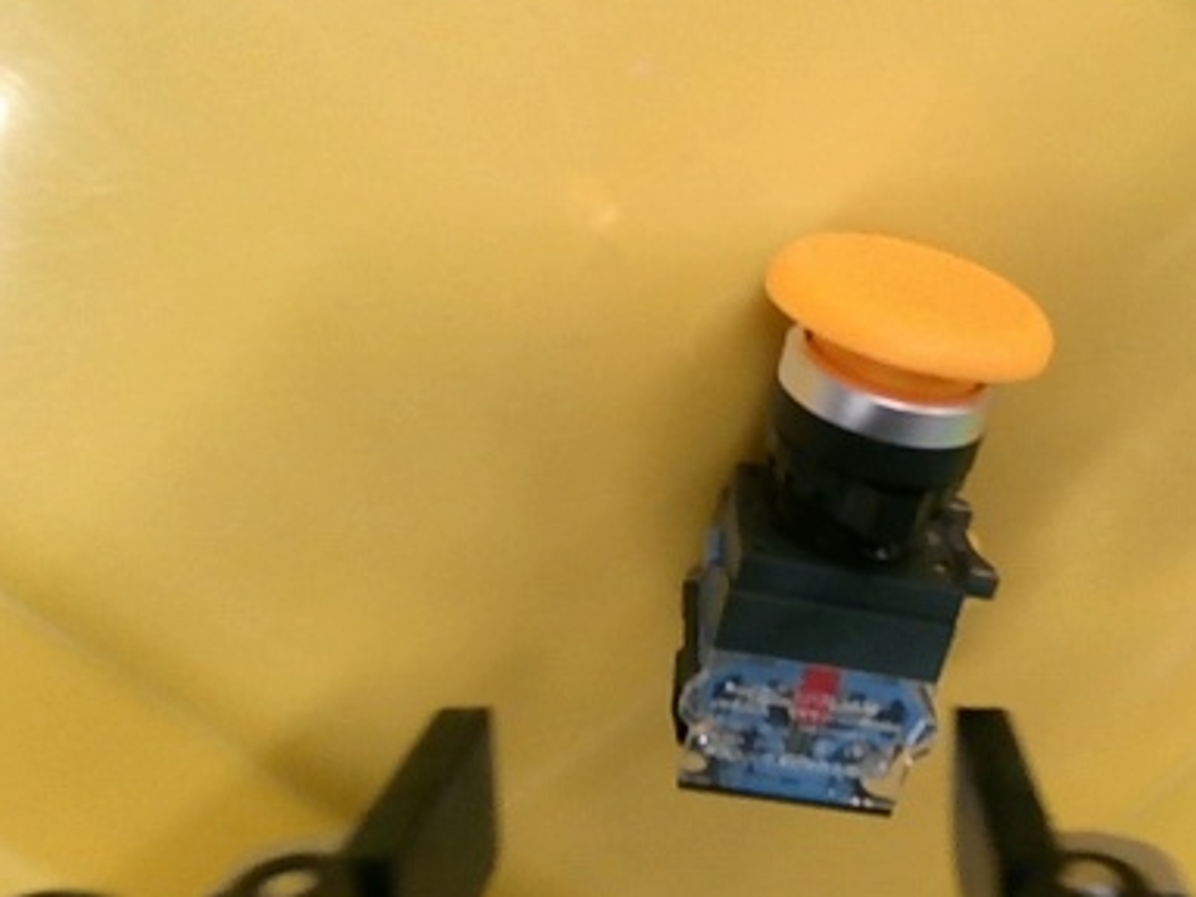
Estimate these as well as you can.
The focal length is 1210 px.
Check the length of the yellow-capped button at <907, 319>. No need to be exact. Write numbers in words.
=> Thirty-seven millimetres.
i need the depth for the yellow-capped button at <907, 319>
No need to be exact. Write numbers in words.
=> One hundred forty-seven millimetres.
